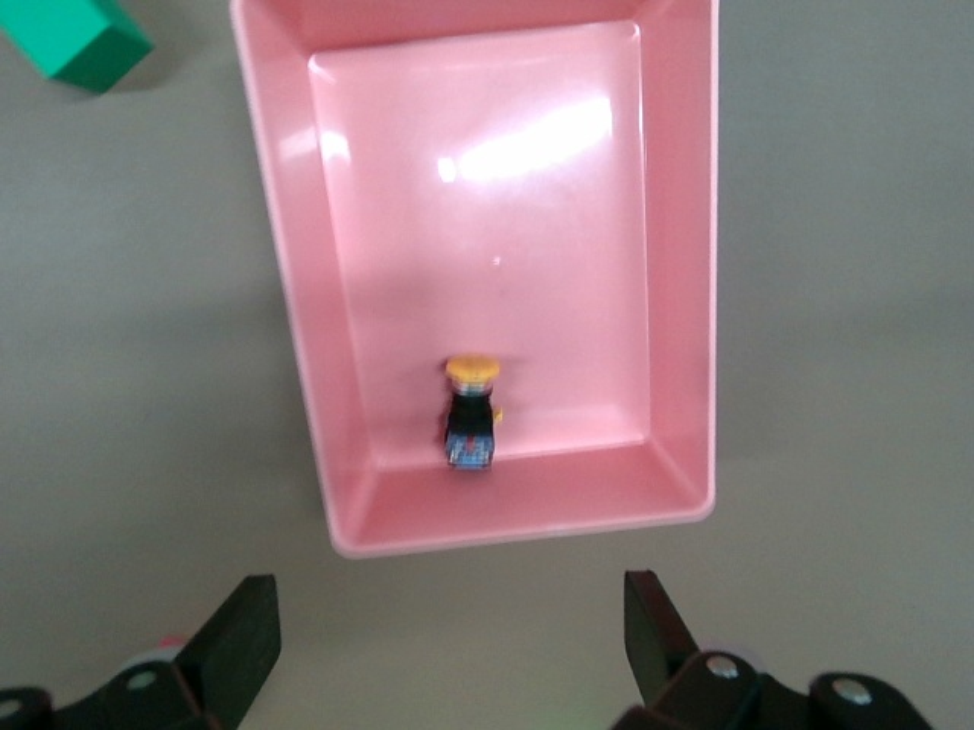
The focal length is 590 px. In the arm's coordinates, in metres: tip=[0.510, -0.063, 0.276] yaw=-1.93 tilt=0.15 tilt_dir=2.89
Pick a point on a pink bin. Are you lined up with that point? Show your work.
Pink bin: at (489, 168)
Where the gripper would land: (464, 347)
Error right in the image: about 0.020 m
Error up in the image: about 0.127 m
Image right, in the arm's axes = (cos(yaw), sin(yaw)) = (cos(-1.93), sin(-1.93)) = (-0.352, -0.936)
Image up, in the arm's axes = (-sin(yaw), cos(yaw)) = (0.936, -0.352)
Move = error right * image right + error up * image up = 0.020 * (-0.352, -0.936) + 0.127 * (0.936, -0.352) = (0.112, -0.063) m
Goal = tip + move = (0.510, -0.063) + (0.112, -0.063) = (0.622, -0.126) m
Length of the move = sqrt(0.112^2 + (-0.063)^2) = 0.129 m
Lined up (within 0.02 m)? 0.129 >= 0.02, so no
